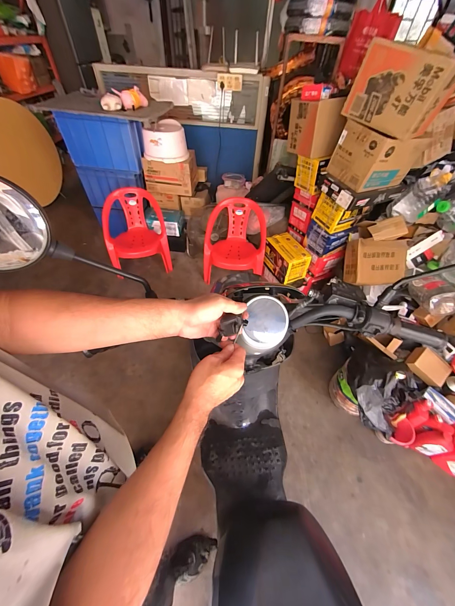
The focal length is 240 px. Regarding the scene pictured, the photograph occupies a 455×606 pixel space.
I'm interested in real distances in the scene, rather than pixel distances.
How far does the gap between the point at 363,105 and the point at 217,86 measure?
3.908ft

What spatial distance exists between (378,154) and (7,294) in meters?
1.55

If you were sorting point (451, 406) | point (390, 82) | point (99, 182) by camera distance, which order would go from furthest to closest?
point (99, 182) → point (451, 406) → point (390, 82)

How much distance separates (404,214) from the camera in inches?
58.95

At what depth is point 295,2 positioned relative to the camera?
4.963ft

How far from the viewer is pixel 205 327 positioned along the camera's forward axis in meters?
0.41

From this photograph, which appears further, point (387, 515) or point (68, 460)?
point (387, 515)

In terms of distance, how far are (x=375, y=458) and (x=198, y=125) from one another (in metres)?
2.80

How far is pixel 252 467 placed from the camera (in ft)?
3.24

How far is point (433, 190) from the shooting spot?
1.52m

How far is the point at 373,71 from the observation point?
1.14m

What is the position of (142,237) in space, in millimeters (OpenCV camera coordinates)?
(-726, -558, 2040)

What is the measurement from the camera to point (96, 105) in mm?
1739

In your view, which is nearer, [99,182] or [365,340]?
[365,340]

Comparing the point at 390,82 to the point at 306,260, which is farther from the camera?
the point at 306,260

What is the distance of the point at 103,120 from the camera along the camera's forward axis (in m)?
1.69

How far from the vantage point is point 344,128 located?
1.30m

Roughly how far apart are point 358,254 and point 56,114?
2.33 metres

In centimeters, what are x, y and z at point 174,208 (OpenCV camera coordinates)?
(-51.3, -90.3, 228.3)

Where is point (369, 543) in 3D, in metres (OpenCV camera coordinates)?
(0.665, 1.126, 1.116)

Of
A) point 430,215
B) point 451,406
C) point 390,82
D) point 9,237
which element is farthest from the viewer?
point 430,215

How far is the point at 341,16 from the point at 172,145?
1.31m

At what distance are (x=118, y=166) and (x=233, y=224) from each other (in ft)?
3.46
